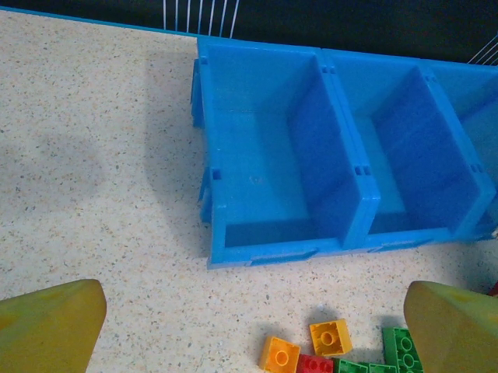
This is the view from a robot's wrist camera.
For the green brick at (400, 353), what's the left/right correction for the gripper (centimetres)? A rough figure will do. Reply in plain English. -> Approximately 16 centimeters to the right.
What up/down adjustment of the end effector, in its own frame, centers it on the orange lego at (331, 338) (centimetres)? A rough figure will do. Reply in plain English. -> You'd move 22 centimeters down.
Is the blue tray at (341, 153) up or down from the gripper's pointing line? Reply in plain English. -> Move the gripper down.
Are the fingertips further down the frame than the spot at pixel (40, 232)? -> Yes.
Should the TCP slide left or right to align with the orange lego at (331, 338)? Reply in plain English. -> That's right.
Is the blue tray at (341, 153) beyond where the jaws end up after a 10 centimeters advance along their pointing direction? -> yes
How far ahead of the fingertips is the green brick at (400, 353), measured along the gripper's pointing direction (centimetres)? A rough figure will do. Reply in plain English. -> Around 14 centimeters forward.
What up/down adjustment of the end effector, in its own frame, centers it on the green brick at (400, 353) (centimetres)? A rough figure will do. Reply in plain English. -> 24 centimeters down in the wrist view.
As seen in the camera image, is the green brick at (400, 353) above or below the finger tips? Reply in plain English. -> The green brick at (400, 353) appears below the finger tips in the camera image.
